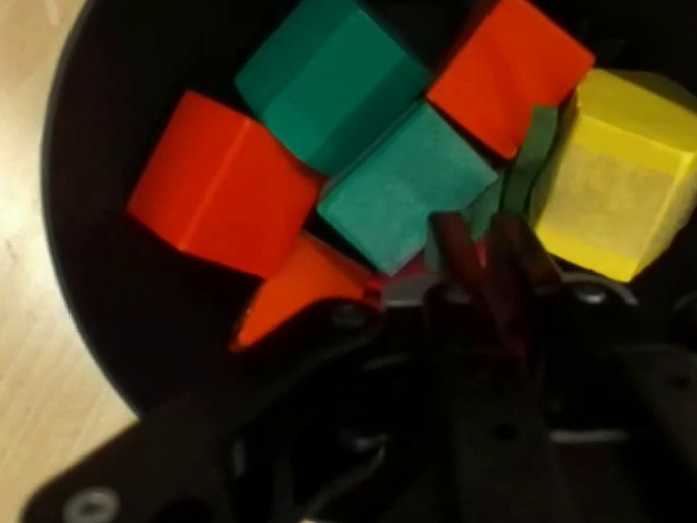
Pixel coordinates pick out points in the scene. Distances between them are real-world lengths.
distance pixel (7, 429) to pixel (549, 202): 21.1cm.
distance pixel (606, 462) to pixel (473, 295): 4.3cm.
distance pixel (558, 236) to pixel (477, 268): 4.3cm.
depth of pixel (477, 268): 13.9cm.
lens-to-pixel (7, 429) distance: 27.2cm.
depth of pixel (549, 202): 17.1cm.
